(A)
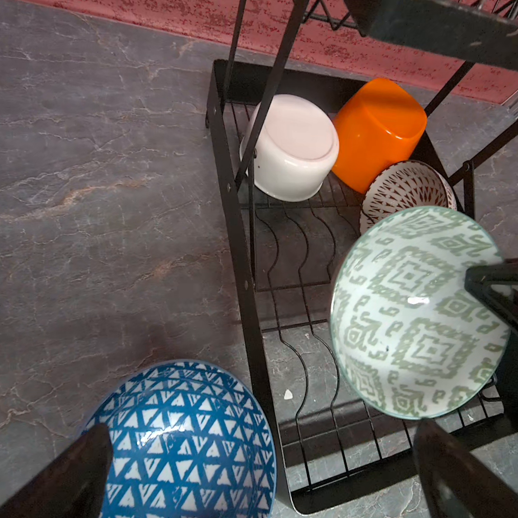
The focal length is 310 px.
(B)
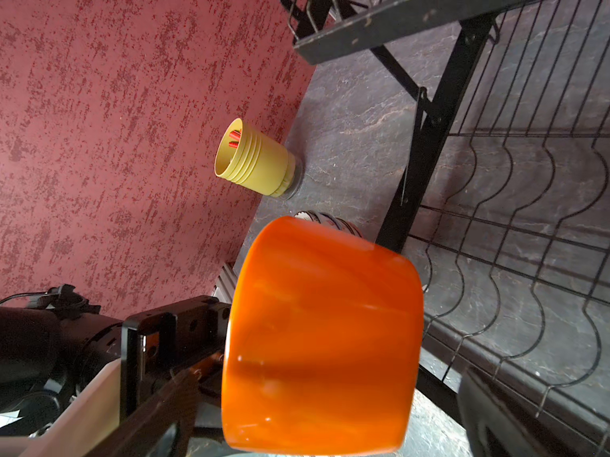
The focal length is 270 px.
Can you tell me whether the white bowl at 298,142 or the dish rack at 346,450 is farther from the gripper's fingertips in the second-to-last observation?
white bowl
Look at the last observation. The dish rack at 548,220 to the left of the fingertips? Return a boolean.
false
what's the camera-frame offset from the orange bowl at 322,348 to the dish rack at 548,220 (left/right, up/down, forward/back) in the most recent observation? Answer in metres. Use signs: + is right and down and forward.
0.205, -0.052, 0.141
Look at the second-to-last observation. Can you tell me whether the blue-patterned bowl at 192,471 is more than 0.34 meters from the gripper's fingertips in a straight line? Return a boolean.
false
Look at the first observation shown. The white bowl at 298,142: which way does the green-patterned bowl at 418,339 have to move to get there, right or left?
left
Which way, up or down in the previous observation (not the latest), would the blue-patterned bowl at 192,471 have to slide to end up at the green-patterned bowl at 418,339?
up
